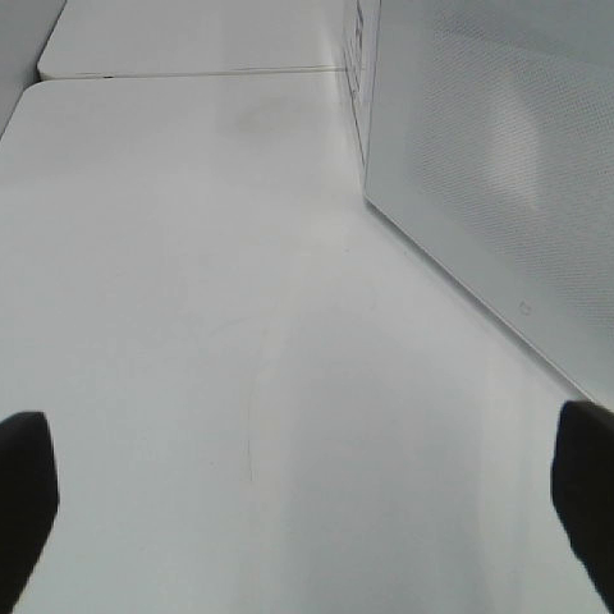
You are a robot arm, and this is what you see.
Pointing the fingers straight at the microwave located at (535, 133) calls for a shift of 14 cm to the right and 2 cm up.
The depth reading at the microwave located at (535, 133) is 36 cm.
